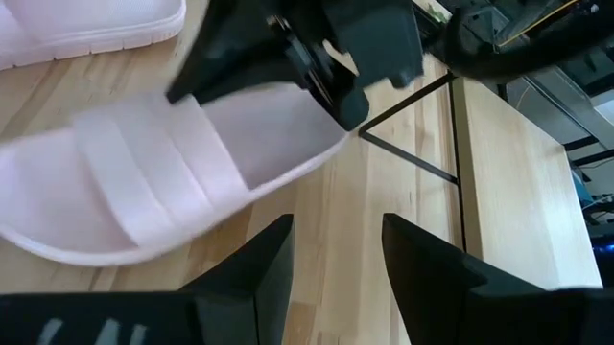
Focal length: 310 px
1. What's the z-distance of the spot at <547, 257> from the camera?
261 millimeters
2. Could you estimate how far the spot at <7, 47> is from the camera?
209 millimeters
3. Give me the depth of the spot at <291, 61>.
173 millimeters
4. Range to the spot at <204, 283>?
60 millimeters
